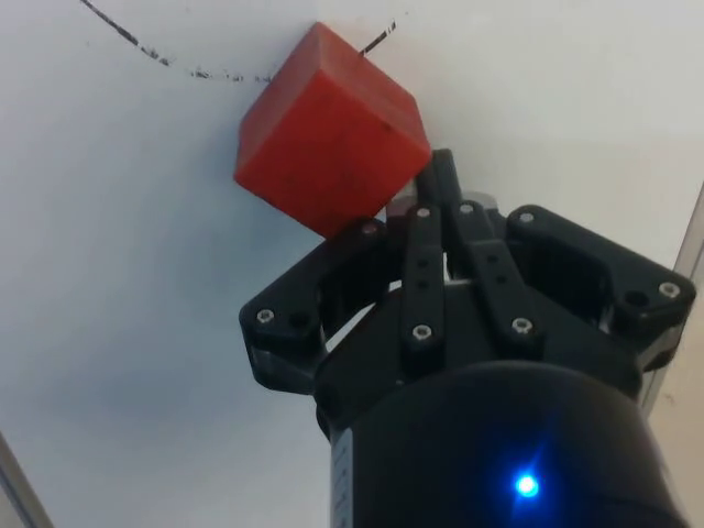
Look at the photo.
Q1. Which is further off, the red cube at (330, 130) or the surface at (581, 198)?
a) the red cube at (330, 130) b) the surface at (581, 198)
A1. b) the surface at (581, 198)

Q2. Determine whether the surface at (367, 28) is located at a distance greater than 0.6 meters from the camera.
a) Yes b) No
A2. b) No

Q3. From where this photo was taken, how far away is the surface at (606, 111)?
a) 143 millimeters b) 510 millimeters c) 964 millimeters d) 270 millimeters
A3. d) 270 millimeters

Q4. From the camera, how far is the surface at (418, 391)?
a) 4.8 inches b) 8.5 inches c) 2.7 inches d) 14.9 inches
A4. a) 4.8 inches

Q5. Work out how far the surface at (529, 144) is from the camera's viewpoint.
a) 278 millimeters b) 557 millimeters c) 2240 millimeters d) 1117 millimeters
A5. a) 278 millimeters

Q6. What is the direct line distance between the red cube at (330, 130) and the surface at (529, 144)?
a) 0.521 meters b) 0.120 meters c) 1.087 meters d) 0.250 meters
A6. b) 0.120 meters

